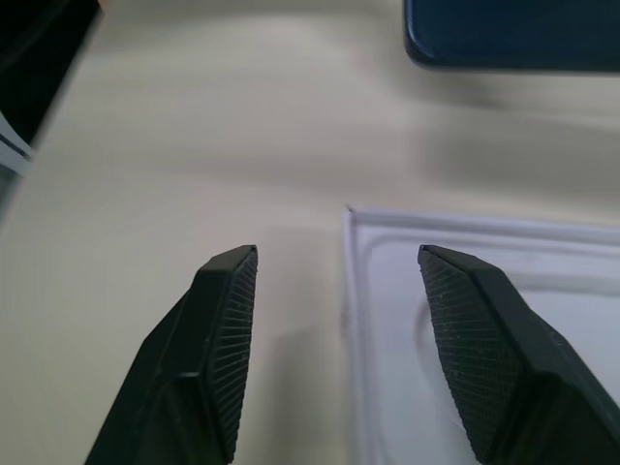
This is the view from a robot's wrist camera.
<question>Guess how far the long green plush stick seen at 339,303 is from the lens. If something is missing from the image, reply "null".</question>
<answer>null</answer>
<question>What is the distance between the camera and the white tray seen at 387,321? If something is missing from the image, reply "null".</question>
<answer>13.1 cm</answer>
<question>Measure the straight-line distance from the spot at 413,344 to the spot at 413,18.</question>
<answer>11.8 cm</answer>
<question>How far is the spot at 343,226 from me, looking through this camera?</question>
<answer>15.0 cm</answer>
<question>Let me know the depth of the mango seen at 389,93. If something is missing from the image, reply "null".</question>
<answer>null</answer>
